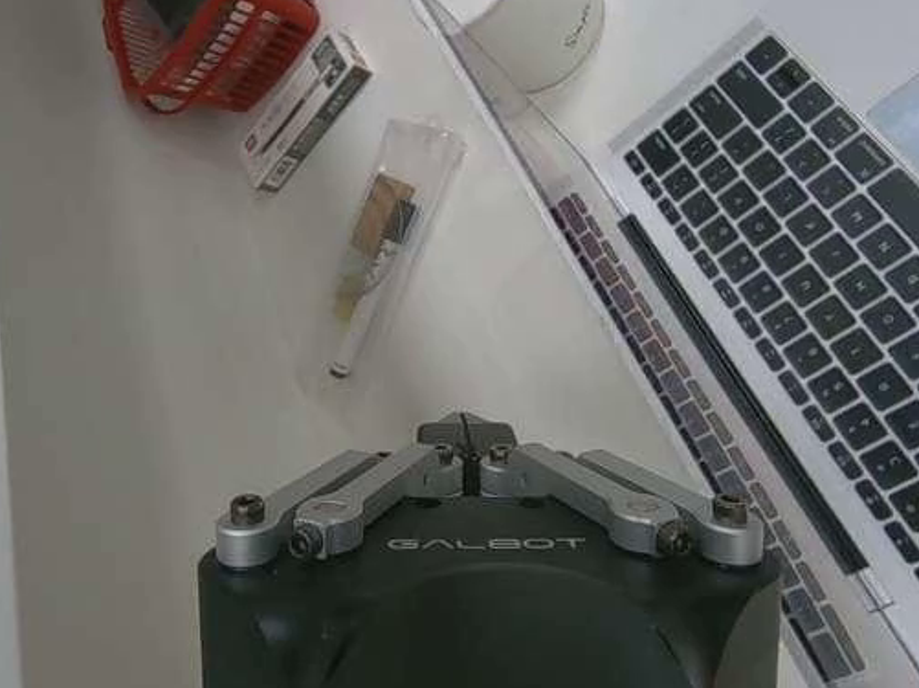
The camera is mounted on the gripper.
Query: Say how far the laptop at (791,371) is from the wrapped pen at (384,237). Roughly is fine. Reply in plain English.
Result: Estimated: 29 centimeters.
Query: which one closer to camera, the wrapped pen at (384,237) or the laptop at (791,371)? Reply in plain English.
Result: Looks like the laptop.
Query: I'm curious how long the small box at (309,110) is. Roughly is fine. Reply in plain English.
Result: 15 centimeters.
